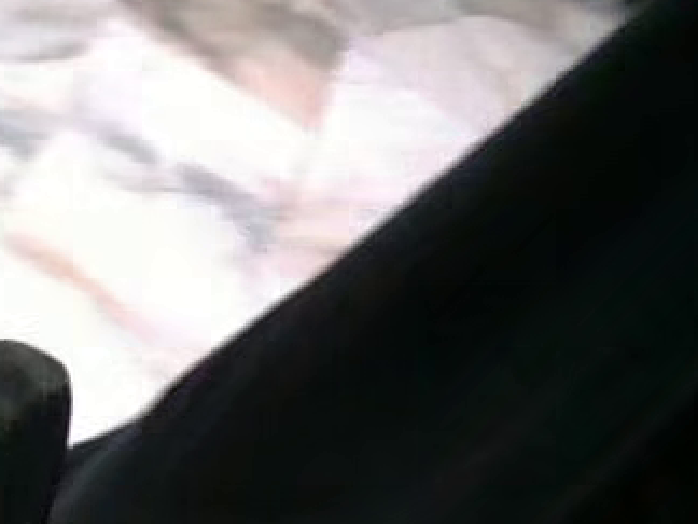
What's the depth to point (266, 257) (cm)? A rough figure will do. 92 cm.
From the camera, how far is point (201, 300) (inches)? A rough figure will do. 34 in.
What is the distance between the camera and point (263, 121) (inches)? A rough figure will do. 41 in.
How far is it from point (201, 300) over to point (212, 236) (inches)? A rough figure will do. 3 in.
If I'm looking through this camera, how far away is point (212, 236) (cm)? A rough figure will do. 91 cm.
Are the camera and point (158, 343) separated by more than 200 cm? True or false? False.
